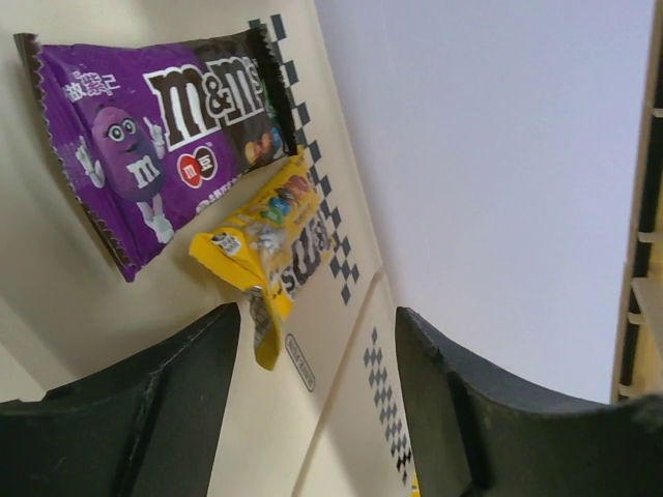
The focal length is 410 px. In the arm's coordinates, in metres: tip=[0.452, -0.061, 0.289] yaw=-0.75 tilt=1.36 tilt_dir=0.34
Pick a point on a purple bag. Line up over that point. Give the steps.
Purple bag: pixel (155, 126)
Where the gripper would land: (281, 319)
Offset right in the image ≈ -0.055 m
Offset up in the image ≈ 0.056 m
Image right, in the arm's axes = (cos(yaw), sin(yaw)) = (cos(-0.75), sin(-0.75)) = (0.732, -0.682)
Image up, in the arm's axes = (-sin(yaw), cos(yaw)) = (0.682, 0.732)
Move = offset right × image right + offset up × image up = -0.055 × (0.732, -0.682) + 0.056 × (0.682, 0.732) = (-0.002, 0.079) m
Target = tip + move = (0.452, -0.061) + (-0.002, 0.079) = (0.450, 0.018) m
Length of the move = √((-0.002)² + 0.079²) = 0.079 m
Lined up before moving (within 0.02 m)? 0.079 ≥ 0.02, so no
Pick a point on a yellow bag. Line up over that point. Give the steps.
Yellow bag: pixel (272, 242)
Where the gripper would land: (281, 319)
Offset right in the image ≈ -0.010 m
Offset up in the image ≈ 0.028 m
Image right, in the arm's axes = (cos(yaw), sin(yaw)) = (cos(-0.75), sin(-0.75)) = (0.732, -0.682)
Image up, in the arm's axes = (-sin(yaw), cos(yaw)) = (0.682, 0.732)
Move = offset right × image right + offset up × image up = -0.010 × (0.732, -0.682) + 0.028 × (0.682, 0.732) = (0.012, 0.027) m
Target = tip + move = (0.452, -0.061) + (0.012, 0.027) = (0.464, -0.034) m
Length of the move = √(0.012² + 0.027²) = 0.030 m
Lined up before moving (within 0.02 m)? 0.030 ≥ 0.02, so no
